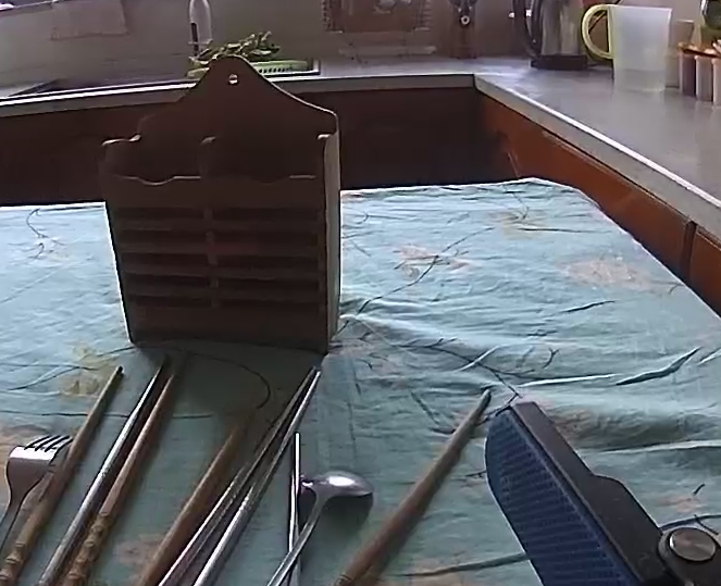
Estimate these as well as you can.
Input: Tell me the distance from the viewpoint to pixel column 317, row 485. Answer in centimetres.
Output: 28.3
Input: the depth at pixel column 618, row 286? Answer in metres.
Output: 0.482
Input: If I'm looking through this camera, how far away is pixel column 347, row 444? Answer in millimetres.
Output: 330
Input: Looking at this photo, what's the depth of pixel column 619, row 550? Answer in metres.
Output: 0.079
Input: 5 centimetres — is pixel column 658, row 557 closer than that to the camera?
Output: No.
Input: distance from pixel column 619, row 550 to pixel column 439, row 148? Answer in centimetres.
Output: 134.7
